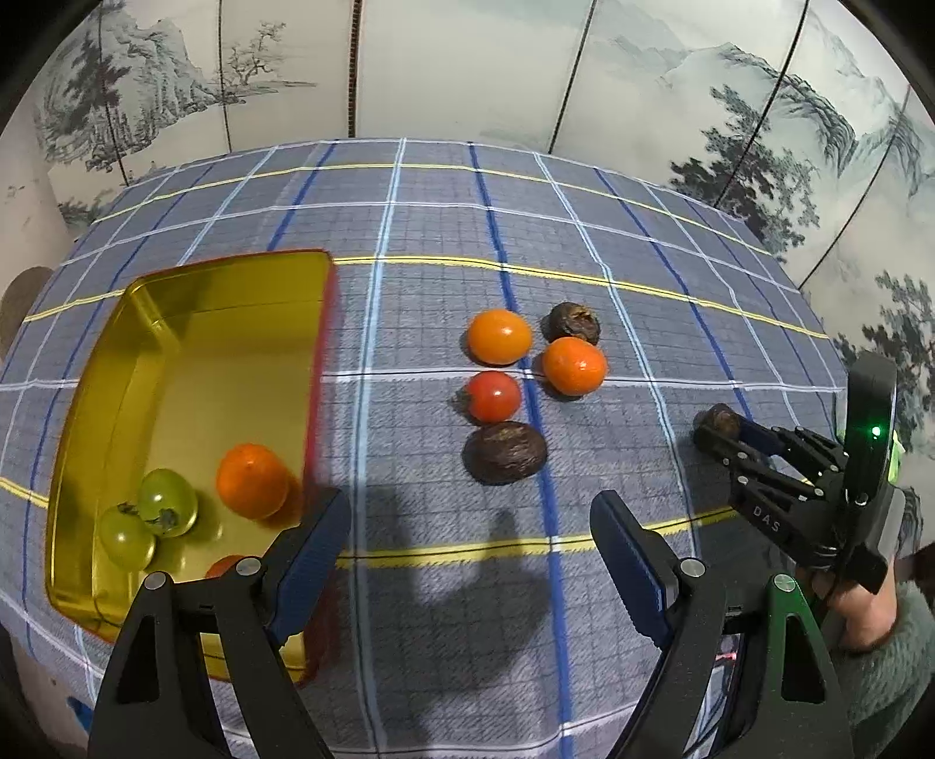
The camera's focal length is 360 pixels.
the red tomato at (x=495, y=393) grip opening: 2.9 cm
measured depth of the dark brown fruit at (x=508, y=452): 17.3 cm
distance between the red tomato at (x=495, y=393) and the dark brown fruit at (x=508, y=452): 3.4 cm
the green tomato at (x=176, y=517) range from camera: 12.5 cm
